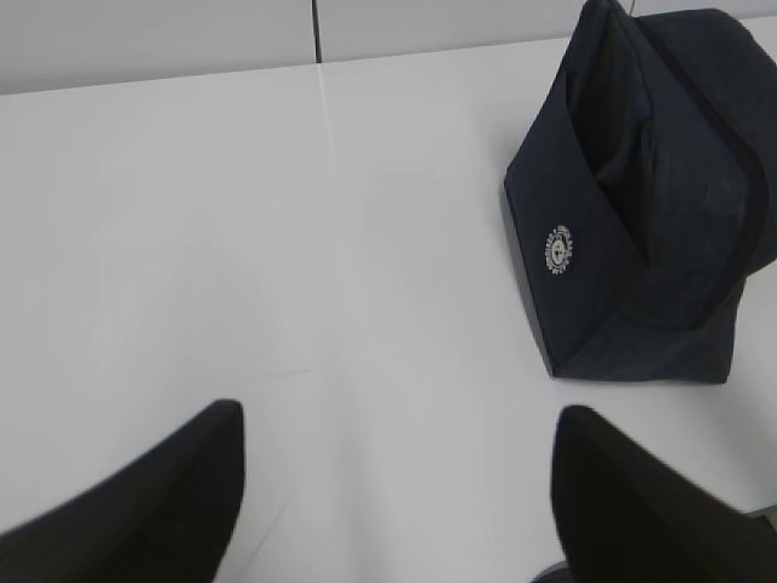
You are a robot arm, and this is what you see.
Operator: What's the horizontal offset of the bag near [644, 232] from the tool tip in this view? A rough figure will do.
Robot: Right: 14 cm.
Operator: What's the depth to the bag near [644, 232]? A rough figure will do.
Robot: 33 cm.
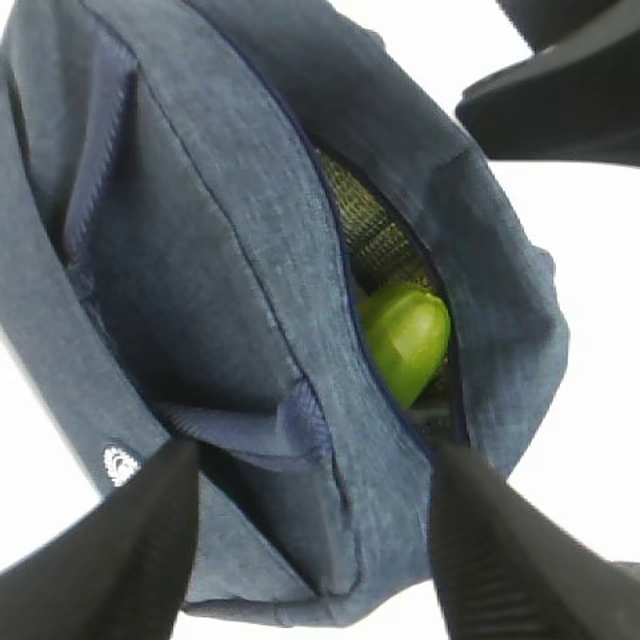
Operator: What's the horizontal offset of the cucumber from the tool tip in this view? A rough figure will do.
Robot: Right: 3 cm.
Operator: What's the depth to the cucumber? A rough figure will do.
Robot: 22 cm.
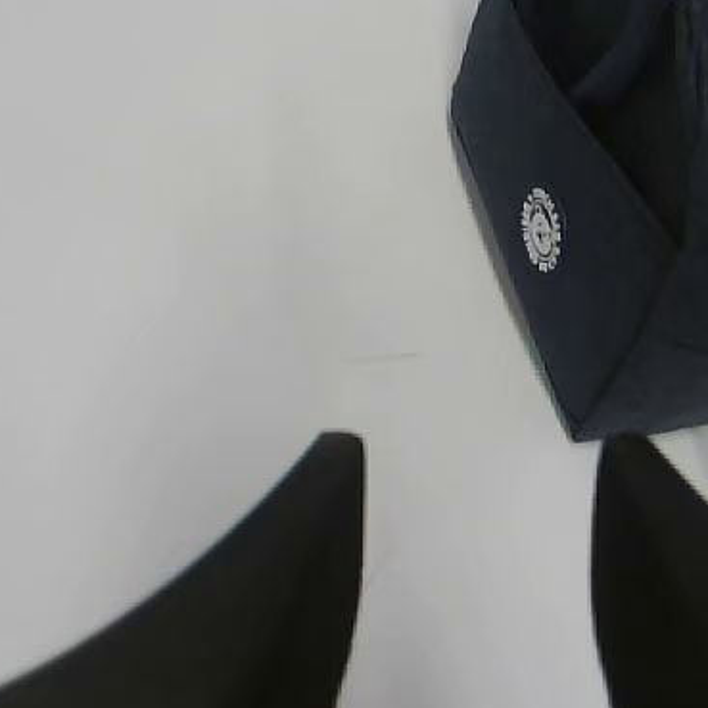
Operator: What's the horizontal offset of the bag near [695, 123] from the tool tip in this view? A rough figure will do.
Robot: Right: 6 cm.
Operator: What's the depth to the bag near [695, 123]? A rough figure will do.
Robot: 26 cm.
